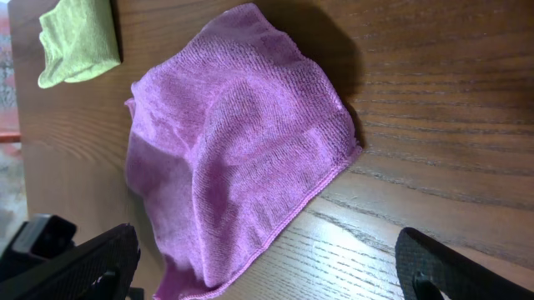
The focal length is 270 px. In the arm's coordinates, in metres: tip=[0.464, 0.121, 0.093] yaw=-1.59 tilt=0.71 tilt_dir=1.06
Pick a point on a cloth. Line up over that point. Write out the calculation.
Cloth: pixel (244, 144)
Spot straight below the gripper: (359, 189)
Offset right in the picture ≈ -0.080 m
Offset up in the picture ≈ 0.026 m
Picture right, in the arm's axes = (cos(yaw), sin(yaw)) = (cos(-1.59), sin(-1.59)) = (-0.019, -1.000)
Picture up, in the arm's axes = (-sin(yaw), cos(yaw)) = (1.000, -0.019)
Move = offset right · picture right + offset up · picture up = -0.080 · (-0.019, -1.000) + 0.026 · (1.000, -0.019) = (0.028, 0.080) m
Goal = tip + move = (0.464, 0.121) + (0.028, 0.080) = (0.492, 0.201) m
Length of the move = √(0.028² + 0.080²) = 0.085 m
Already lined up (within 0.02 m)? 0.085 ≥ 0.02, so no
